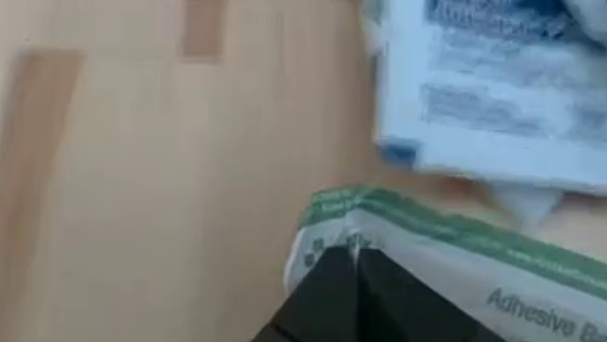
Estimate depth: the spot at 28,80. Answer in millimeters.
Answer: Depth: 124 mm.
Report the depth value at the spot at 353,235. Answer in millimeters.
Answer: It's roughly 111 mm from the lens.
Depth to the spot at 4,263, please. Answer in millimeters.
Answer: I'd say 117 mm.
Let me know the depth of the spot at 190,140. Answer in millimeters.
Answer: I'd say 119 mm.
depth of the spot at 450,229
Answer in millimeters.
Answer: The spot at 450,229 sits about 110 mm away.
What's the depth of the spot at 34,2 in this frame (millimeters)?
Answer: Around 128 mm.
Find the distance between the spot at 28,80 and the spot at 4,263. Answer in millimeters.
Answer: Just about 37 mm.
